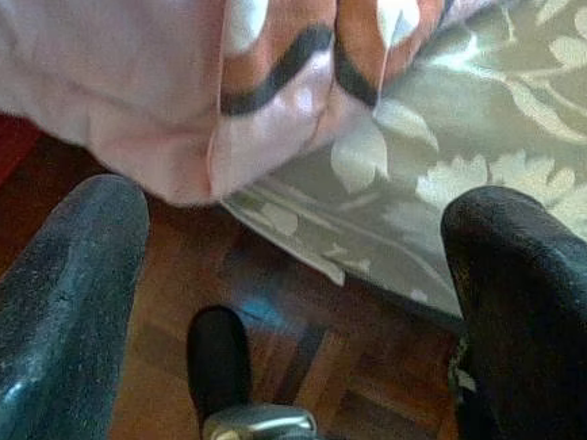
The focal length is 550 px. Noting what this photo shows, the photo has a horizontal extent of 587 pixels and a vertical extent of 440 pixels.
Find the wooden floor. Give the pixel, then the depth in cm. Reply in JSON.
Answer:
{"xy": [160, 397], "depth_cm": 65.3}

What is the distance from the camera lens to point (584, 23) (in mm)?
256

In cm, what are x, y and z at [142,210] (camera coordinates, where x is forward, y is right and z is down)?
(9.6, -2.7, -0.2)

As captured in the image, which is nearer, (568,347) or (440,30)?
(568,347)

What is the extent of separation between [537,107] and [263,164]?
0.135 meters

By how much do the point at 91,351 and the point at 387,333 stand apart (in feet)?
2.140

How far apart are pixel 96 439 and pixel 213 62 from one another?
176mm

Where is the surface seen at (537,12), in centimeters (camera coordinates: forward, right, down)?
(25.5, 11.3, -9.6)

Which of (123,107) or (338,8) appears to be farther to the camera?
(123,107)

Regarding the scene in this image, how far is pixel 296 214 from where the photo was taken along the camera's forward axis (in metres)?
0.392

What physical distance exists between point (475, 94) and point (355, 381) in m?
0.496

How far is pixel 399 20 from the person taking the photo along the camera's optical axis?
20.9 cm

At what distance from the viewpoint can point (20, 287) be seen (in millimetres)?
64

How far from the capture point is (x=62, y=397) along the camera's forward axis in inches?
2.41

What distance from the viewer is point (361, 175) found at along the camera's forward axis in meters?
0.285

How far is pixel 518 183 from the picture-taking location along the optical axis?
27.5 centimetres

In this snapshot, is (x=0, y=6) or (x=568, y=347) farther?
(x=0, y=6)

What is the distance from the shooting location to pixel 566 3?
25.6 centimetres
